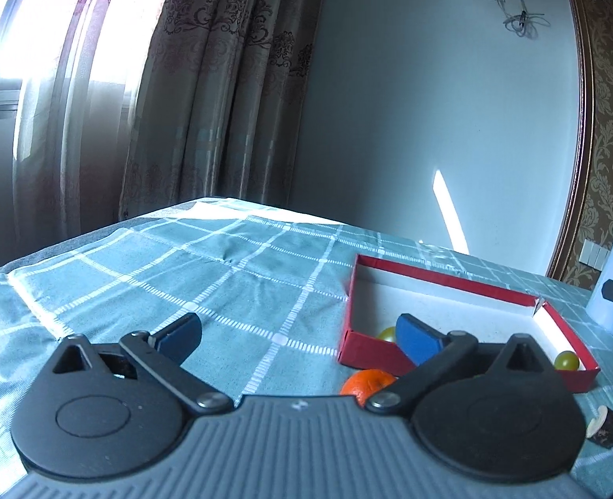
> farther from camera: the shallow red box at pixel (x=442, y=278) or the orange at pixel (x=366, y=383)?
The shallow red box, I'd say.
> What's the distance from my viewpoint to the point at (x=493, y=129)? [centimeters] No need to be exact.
94 cm from the camera.
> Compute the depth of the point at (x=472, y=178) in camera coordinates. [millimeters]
Estimated at 1027 mm.
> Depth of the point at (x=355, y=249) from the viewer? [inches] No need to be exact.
Close to 20 in.
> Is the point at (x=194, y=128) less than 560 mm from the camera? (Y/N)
N.
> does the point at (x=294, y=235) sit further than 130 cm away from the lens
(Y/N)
N.
